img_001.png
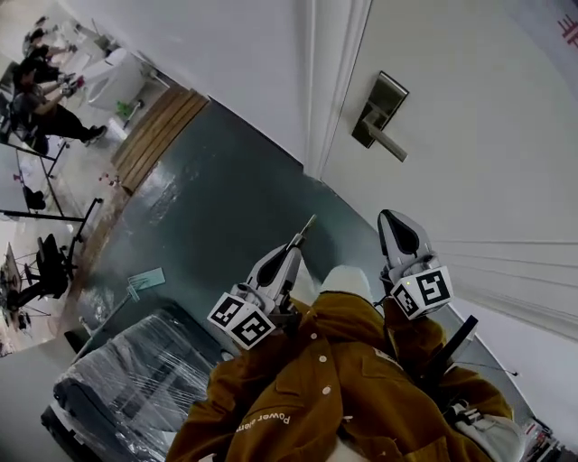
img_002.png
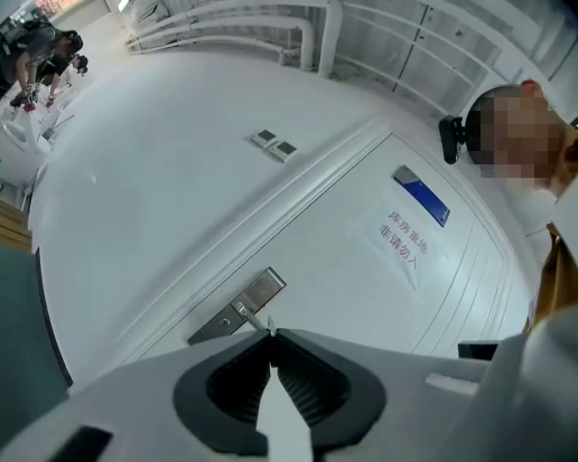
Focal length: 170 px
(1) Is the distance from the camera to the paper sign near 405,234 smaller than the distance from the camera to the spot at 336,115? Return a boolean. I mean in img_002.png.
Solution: true
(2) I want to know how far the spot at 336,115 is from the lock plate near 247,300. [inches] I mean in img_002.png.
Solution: 34.9 inches
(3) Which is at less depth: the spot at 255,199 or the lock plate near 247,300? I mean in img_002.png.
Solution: the lock plate near 247,300
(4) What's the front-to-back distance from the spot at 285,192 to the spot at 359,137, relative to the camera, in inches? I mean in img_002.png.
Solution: 5.7 inches
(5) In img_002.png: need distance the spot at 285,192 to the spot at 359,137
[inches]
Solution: 18.3 inches
